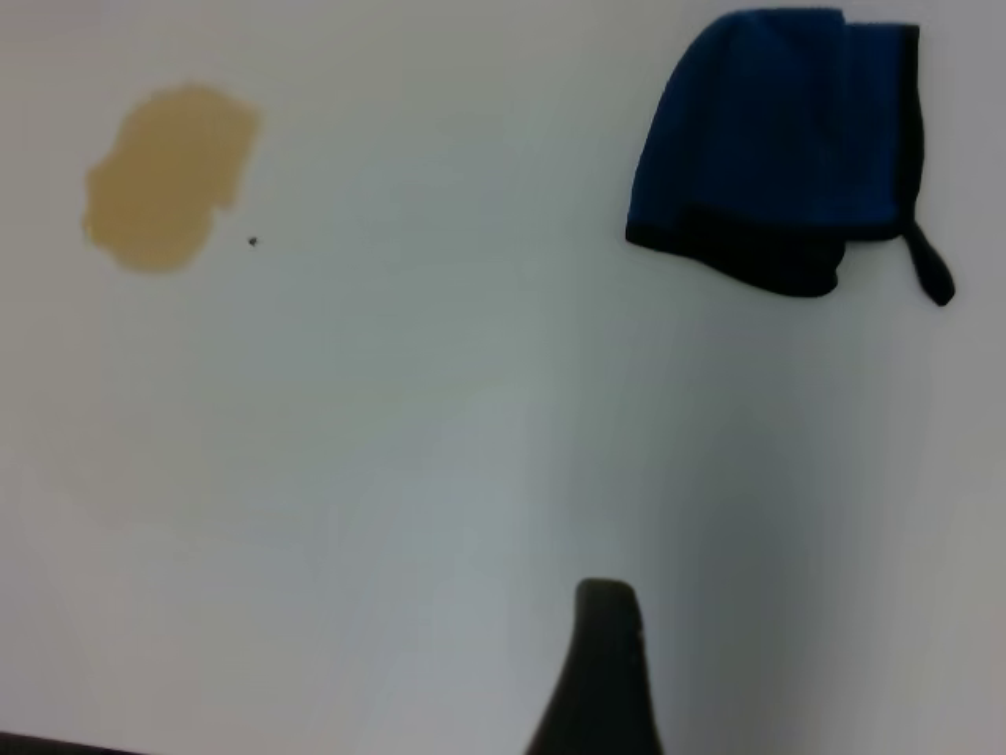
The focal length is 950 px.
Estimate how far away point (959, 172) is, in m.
0.458
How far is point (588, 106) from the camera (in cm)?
47.3
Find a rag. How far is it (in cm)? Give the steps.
Location: (778, 136)
Edges: (647, 142), (923, 159)
Apparent size = sqrt((923 - 647)^2 + (159 - 142)^2) = 277 px
Real size: about 13.0 cm
Depth = focal length * real size / apparent size = 950 * 13.0 / 277 = 44.6 cm
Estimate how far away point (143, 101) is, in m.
0.489
